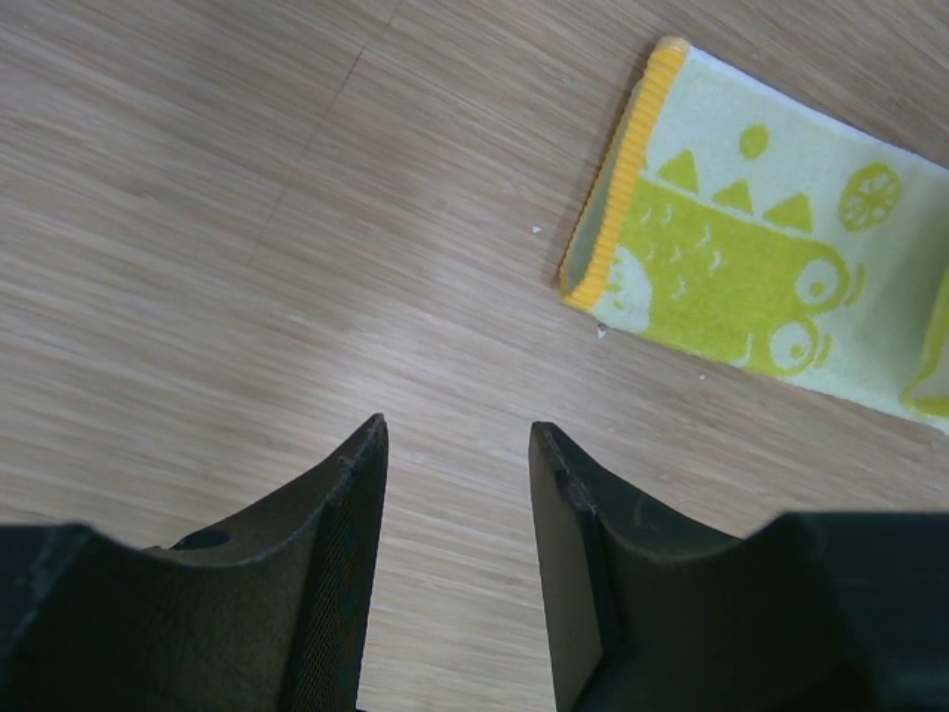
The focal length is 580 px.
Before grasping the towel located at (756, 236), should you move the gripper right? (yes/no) Yes.
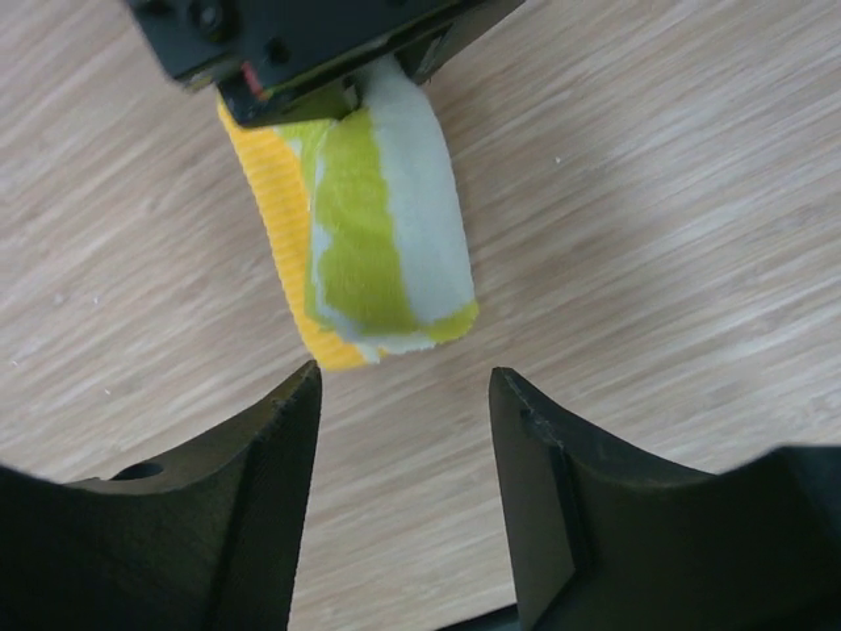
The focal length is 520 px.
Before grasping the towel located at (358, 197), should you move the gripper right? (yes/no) No.
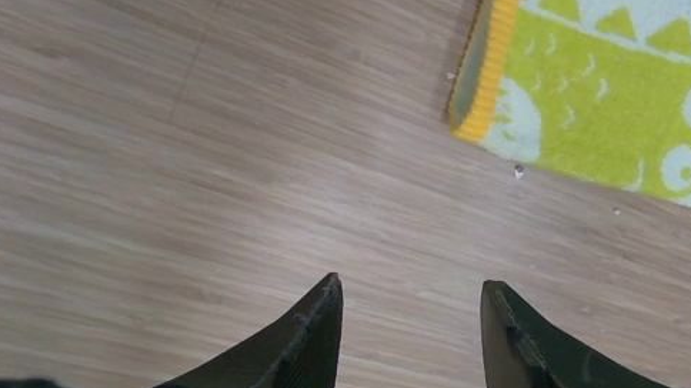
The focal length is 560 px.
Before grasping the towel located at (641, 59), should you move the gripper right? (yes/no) Yes.
